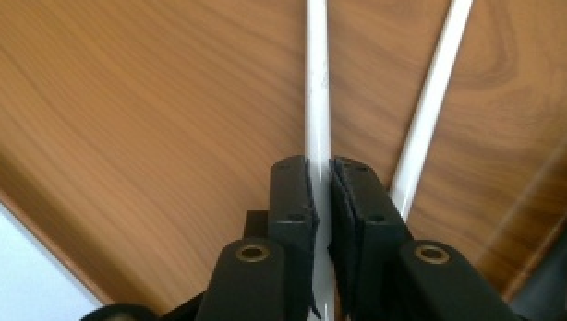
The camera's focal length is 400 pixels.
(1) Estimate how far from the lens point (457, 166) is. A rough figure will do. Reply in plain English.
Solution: The depth is 120 mm.
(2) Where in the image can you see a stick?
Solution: (314, 93)
